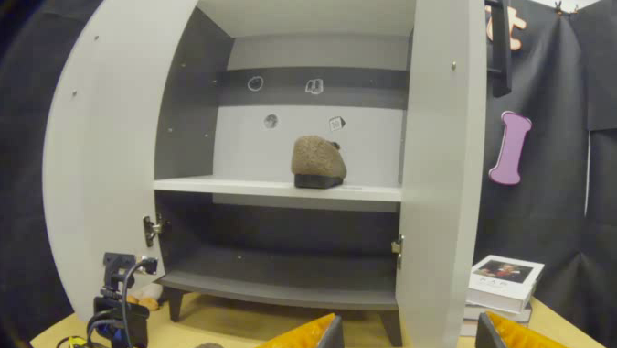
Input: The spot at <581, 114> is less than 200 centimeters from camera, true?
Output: Yes
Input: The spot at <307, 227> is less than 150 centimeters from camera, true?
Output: Yes
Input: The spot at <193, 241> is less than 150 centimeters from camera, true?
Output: Yes
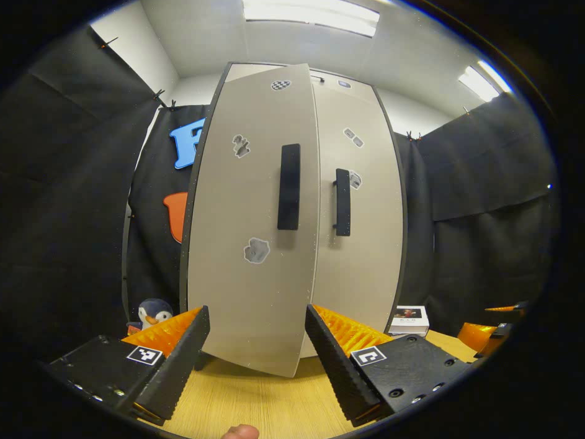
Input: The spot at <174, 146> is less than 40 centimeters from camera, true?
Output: No
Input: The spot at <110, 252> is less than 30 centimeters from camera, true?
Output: No
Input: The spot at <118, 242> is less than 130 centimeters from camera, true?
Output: Yes
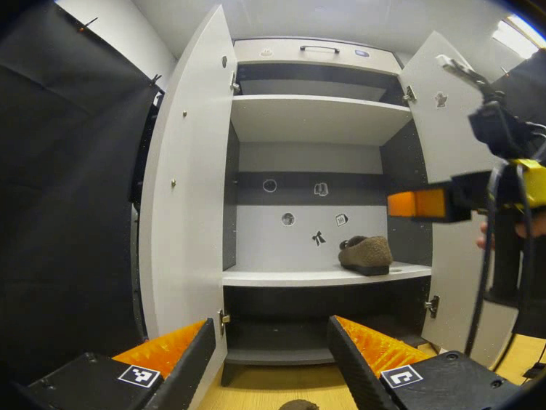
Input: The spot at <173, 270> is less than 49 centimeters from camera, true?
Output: Yes
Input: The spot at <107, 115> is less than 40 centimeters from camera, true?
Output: No
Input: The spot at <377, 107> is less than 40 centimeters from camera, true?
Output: No
